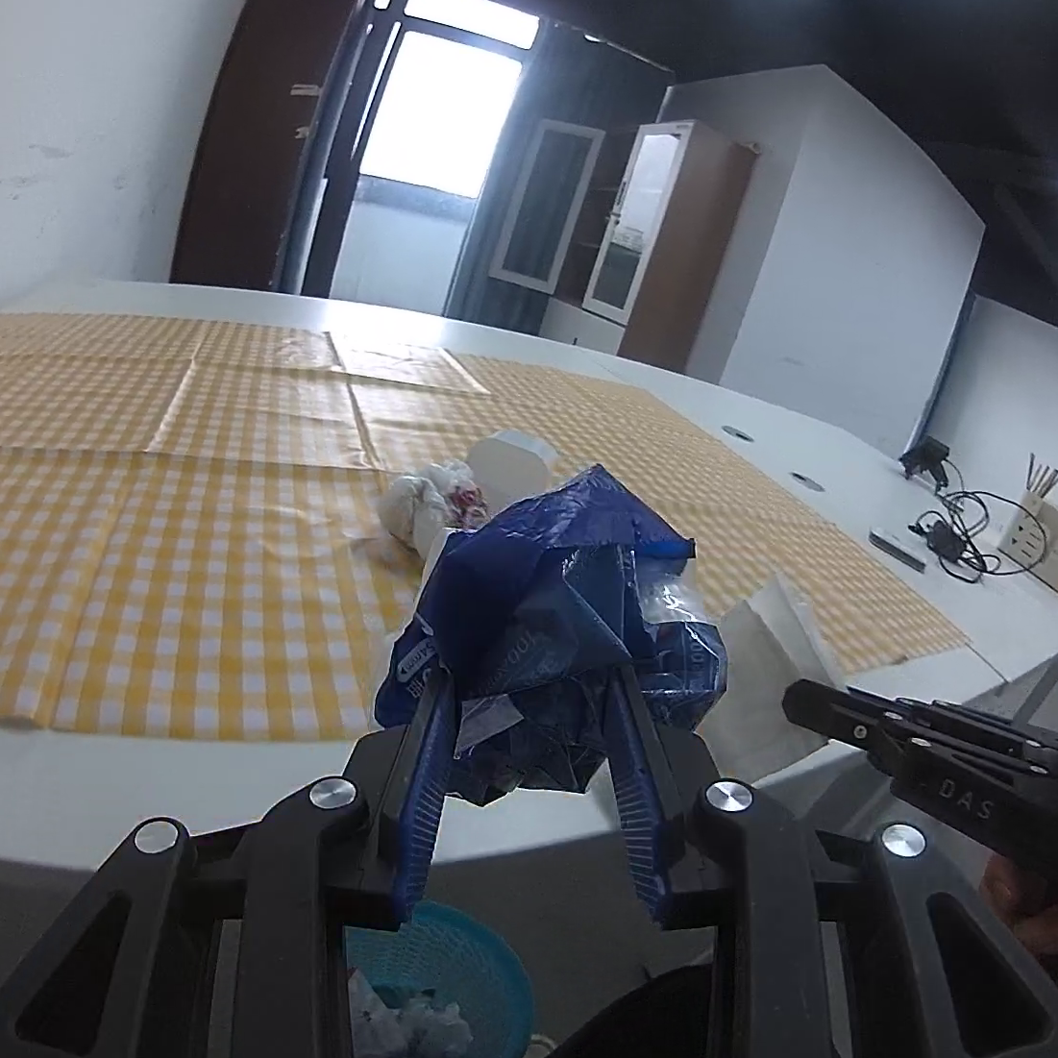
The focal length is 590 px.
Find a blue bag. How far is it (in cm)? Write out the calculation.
Pixel: (571, 586)
Edge pixels: (484, 527), (599, 765)
Apparent span = √((599 − 484)² + (765 − 527)²) = 264 px
Physical span ≈ 6.0 cm
Distance = focal length × physical span ÷ apparent span = 590 × 6.0 ÷ 264 = 13.4 cm
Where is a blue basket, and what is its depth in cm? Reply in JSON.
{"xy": [443, 950], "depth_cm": 64.1}
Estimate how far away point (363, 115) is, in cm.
270.8
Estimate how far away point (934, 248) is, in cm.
257.8
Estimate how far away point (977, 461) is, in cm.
420.3
